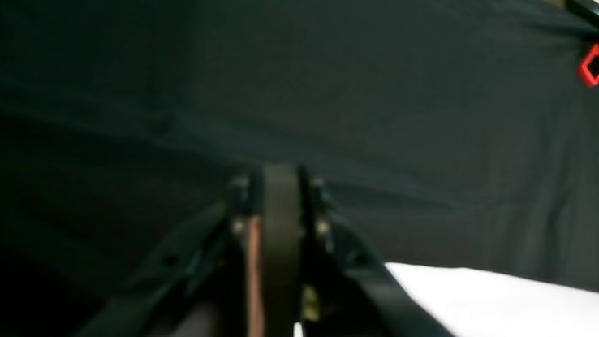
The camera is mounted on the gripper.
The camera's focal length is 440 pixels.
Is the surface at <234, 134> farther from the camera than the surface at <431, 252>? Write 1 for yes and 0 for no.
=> 0
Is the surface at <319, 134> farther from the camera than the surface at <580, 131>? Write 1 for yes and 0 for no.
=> 0
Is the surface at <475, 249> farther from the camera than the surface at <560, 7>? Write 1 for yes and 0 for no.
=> 0
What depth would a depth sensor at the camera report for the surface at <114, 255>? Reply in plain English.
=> Somewhere near 0.247 meters.
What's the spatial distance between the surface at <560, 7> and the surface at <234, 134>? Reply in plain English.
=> The distance is about 0.420 meters.
